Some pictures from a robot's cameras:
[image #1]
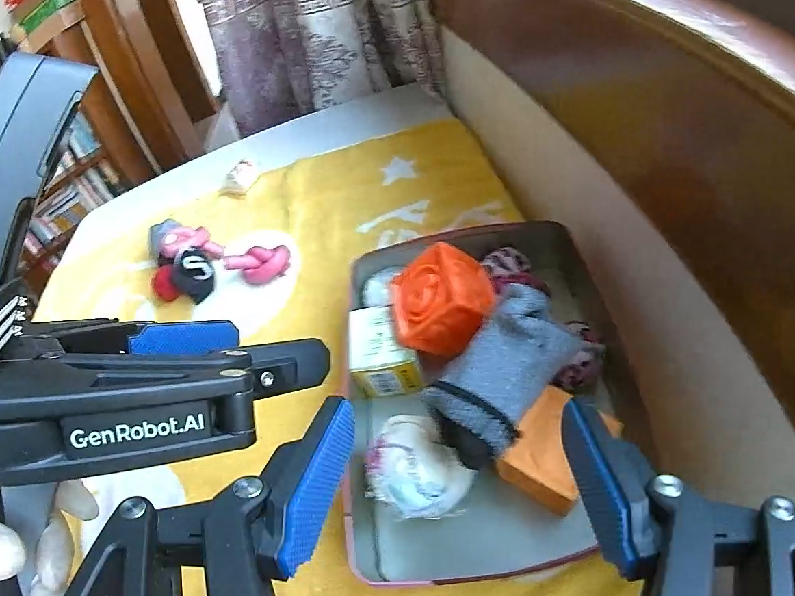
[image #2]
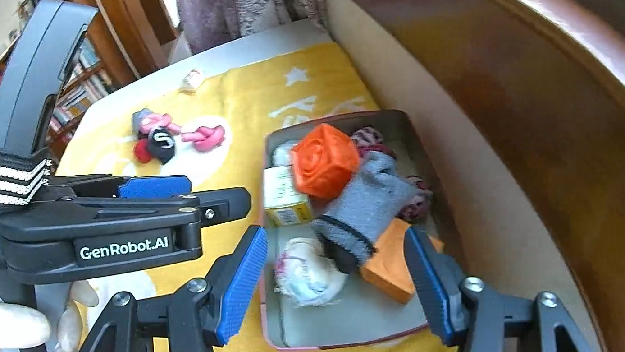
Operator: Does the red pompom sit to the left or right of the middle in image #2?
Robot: left
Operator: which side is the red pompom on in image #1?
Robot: left
